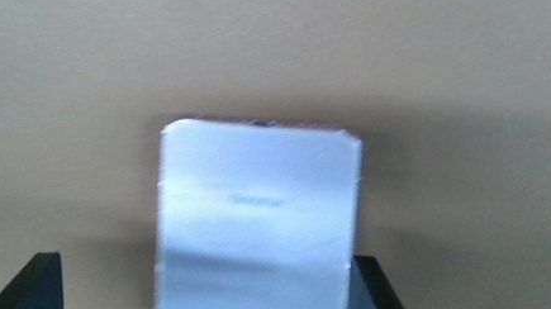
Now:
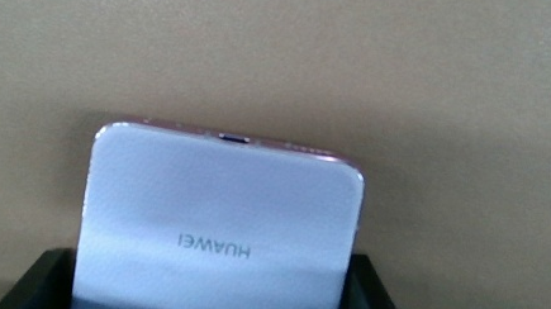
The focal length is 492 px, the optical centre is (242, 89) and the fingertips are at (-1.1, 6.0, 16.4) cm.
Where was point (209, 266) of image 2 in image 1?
[253, 216]
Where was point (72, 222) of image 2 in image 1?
[155, 193]
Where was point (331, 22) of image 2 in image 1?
[330, 28]
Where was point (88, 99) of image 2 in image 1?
[151, 105]
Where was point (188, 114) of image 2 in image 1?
[228, 108]
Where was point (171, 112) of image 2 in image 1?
[215, 107]
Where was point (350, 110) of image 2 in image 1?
[355, 95]
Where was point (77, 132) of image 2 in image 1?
[148, 130]
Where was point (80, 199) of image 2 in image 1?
[157, 177]
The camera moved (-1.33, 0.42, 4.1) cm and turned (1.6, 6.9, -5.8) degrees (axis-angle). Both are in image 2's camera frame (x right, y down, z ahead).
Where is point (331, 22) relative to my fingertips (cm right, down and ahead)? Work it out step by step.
Same point in image 1: (330, 28)
Lens distortion: small
Corrected for the turn = (330, 28) rotated by (-1.6, -6.9, 5.8) degrees = (275, 49)
Parallax in x = 275 - 331 = -56 px
Pixels from centre = 275 - 242 = 33 px
Depth = (focal length × move right - pixels from centre × move ahead) / parallax = (492 × (-1.33) - 33 × 4.1) / (-56) = (-654.36 - 135.3) / (-56) = -789.66 / (-56) = 14.1 cm
Right of the camera = (x - centre x) × depth / focal length = (331 - 242) × 14.1 / 492 = 2.6 cm
Down from the camera = (y - centre y) × depth / focal length = (22 - 89) × 14.1 / 492 = -1.9 cm
From the fingertips = (right, down, depth) - fingertips = (2.6, -1.9, 14.1) - (-1.1, 6.0, 16.4) = (3.7, -7.9, -2.3) cm
Between the fingers? no
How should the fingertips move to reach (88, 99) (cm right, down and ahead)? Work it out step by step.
Same point in image 1: (151, 105)
Lens distortion: small
Corrected for the turn = (151, 105) rotated by (-1.6, -6.9, 5.8) degrees = (86, 107)
Parallax in y = 107 - 99 = 8 px, too small to triangulate
Depth ≈ 14.4 cm
Right of the camera = (x - centre x) × depth / focal length = (88 - 242) × 14.4 / 492 = -4.5 cm
Down from the camera = (y - centre y) × depth / focal length = (99 - 89) × 14.4 / 492 = 0.3 cm
From the fingertips = (right, down, depth) - fingertips = (-4.5, 0.3, 14.4) - (-1.1, 6.0, 16.4) = (-3.4, -5.7, -2.0) cm
Between the fingers? no
